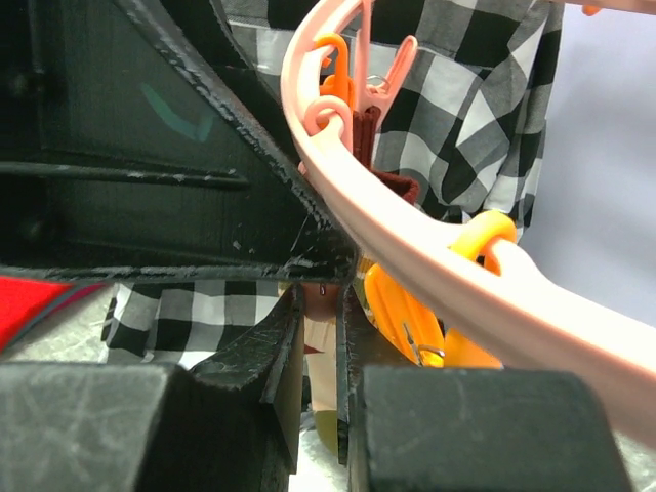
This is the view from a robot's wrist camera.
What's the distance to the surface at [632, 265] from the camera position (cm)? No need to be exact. 40 cm from the camera.
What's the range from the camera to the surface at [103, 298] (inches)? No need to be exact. It's 21 in away.
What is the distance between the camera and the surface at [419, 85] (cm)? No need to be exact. Around 35 cm.
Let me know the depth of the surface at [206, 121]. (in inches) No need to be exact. Looks like 3 in.
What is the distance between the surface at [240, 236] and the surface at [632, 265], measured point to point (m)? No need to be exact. Around 0.44 m, point to point.
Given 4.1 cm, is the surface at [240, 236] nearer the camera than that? No
